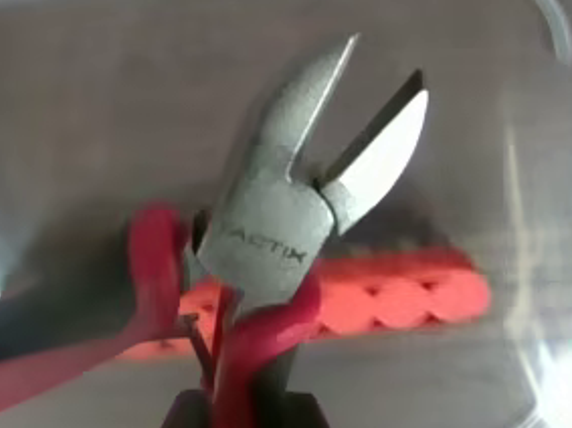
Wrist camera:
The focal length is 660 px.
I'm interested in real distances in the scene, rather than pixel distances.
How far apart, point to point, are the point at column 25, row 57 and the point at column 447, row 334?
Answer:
13.4 centimeters
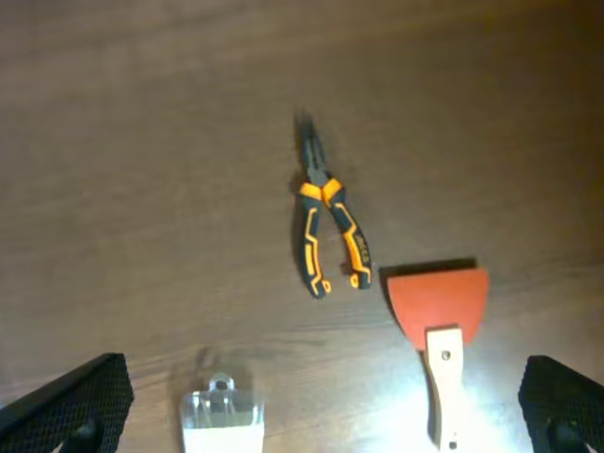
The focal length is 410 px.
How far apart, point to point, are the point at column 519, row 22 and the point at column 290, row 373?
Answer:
41.1 centimeters
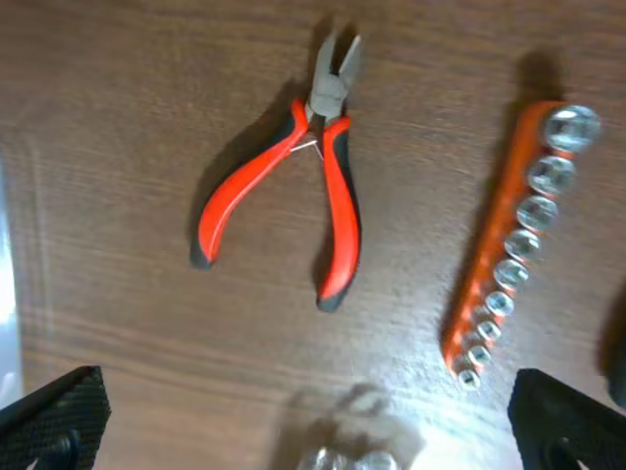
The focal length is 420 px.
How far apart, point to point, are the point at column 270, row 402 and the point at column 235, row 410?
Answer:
2.0 centimeters
